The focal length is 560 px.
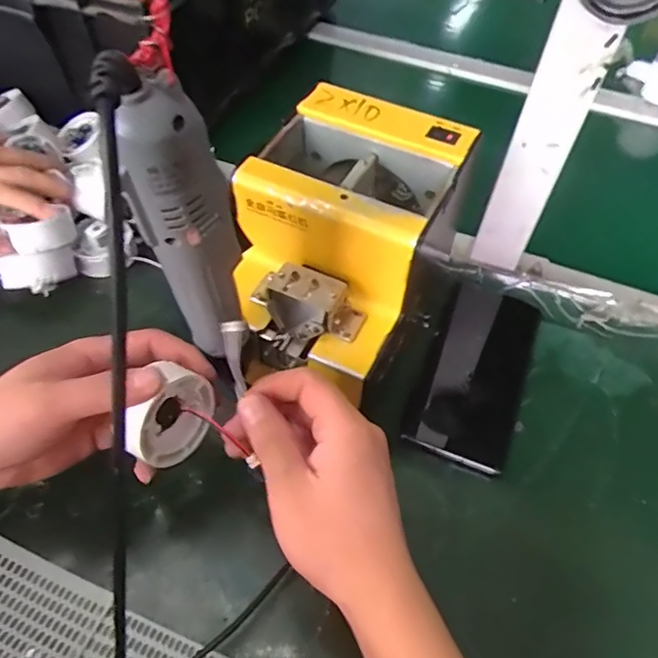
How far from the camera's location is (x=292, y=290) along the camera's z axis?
352 millimetres

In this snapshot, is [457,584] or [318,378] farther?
[457,584]

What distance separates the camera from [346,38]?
816mm

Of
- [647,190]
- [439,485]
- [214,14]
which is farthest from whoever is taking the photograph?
[647,190]

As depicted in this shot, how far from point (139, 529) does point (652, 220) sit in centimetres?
75.7

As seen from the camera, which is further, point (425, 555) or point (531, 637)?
point (425, 555)

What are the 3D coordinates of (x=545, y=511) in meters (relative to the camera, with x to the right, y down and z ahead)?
(0.144, 0.122, 0.374)

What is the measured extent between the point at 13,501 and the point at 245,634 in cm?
16.9

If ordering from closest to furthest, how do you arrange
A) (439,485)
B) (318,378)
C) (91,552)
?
(318,378)
(91,552)
(439,485)

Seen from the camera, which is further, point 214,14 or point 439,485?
point 214,14

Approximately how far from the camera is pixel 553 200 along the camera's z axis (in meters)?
0.791

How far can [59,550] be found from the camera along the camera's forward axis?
34.4 centimetres

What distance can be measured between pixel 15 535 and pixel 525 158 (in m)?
0.425

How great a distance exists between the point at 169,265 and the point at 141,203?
44 millimetres

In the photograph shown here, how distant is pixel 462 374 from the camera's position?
24.38 inches

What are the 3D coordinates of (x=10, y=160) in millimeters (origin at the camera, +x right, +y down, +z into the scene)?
(-276, -146, 487)

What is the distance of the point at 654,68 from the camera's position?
2.240 ft

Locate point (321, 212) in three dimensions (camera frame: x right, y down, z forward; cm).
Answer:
(-0.4, -7.1, 34.0)

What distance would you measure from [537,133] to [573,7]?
8.4 centimetres

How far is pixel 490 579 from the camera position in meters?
0.350

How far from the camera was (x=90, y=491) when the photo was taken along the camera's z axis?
1.205ft

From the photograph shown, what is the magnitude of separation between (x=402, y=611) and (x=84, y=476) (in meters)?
0.229

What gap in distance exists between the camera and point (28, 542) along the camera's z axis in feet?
1.128
